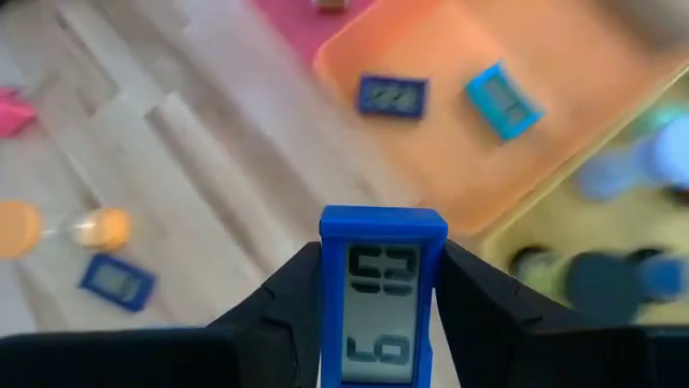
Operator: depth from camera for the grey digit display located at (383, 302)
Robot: 9.5 cm
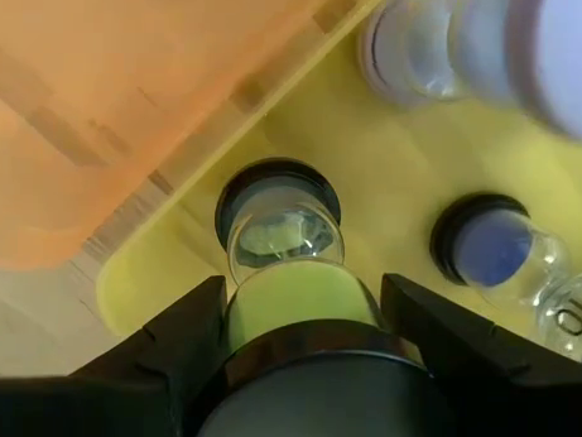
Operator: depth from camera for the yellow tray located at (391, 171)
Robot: 18.0 cm
